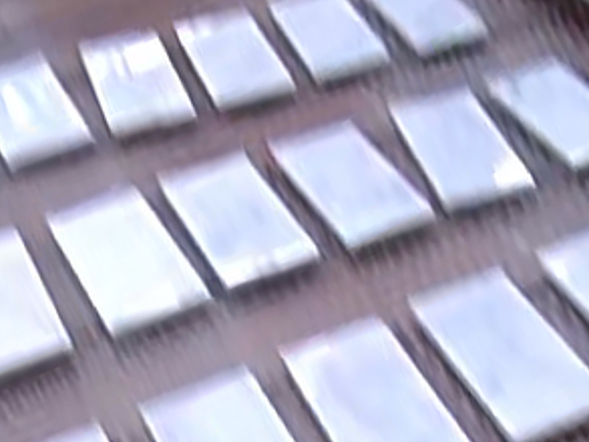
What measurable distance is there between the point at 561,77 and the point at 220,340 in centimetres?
47.8

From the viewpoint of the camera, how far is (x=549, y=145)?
1155 mm

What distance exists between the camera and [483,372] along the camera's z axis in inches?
35.27

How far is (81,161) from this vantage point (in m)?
1.211

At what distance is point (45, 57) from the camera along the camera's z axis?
1.380 m

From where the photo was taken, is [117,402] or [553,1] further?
[553,1]

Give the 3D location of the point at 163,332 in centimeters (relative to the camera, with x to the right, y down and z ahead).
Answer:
(-9.6, 8.3, 98.4)

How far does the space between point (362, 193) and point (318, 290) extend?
12.1cm

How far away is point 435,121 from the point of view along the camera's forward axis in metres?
1.189

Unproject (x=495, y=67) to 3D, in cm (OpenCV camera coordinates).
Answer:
(20.1, -15.5, 128.3)

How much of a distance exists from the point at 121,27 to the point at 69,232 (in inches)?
16.18

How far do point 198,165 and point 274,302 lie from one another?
20.9 centimetres

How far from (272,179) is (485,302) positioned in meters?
0.260

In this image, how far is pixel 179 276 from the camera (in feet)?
3.398

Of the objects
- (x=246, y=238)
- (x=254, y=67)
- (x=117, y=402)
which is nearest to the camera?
(x=117, y=402)

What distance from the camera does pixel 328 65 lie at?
1.320 m

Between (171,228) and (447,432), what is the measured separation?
0.335 meters

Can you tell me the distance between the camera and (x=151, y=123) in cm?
125.9

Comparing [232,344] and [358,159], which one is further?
[358,159]

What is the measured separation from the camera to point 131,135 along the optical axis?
4.070ft

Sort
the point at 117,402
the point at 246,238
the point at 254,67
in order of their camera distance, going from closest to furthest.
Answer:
the point at 117,402 → the point at 246,238 → the point at 254,67

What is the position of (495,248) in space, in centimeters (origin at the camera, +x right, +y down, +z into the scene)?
(16.5, 2.3, 105.2)

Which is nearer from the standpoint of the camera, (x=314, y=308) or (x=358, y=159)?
(x=314, y=308)
